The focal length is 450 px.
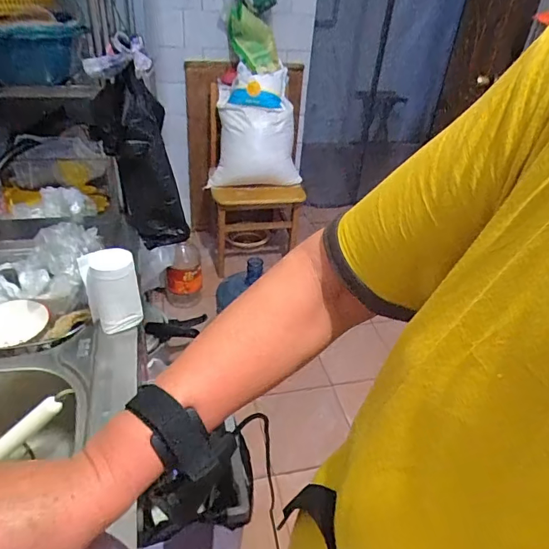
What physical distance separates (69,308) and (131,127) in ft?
1.17

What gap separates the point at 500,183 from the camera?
0.794 ft

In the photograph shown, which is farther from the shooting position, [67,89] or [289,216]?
[289,216]

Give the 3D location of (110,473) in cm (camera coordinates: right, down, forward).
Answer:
(-10.5, 12.7, 28.4)

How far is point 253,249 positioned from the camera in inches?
84.32

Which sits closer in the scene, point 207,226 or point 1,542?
point 1,542

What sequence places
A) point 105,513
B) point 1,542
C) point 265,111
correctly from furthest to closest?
point 265,111 > point 105,513 > point 1,542

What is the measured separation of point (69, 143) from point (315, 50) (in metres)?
1.53

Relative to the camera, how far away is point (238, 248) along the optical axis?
213.1cm

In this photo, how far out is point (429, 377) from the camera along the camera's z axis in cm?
24.6

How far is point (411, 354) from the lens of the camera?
277 mm

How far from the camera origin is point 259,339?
0.33 m

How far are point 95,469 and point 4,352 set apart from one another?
1.713 feet

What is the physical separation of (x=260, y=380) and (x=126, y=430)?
0.10 meters

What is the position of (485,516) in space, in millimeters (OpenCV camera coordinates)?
(93, 107, 196)

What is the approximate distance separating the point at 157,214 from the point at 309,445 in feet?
2.80

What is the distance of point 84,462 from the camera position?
0.963 ft

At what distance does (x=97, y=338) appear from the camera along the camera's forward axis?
2.375 ft

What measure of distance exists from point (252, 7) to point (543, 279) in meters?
1.95

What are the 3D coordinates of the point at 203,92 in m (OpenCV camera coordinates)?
(-0.289, -0.741, 1.816)

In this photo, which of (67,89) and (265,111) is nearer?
(67,89)

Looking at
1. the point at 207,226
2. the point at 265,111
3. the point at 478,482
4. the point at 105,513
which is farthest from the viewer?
the point at 207,226

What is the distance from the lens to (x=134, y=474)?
0.29m
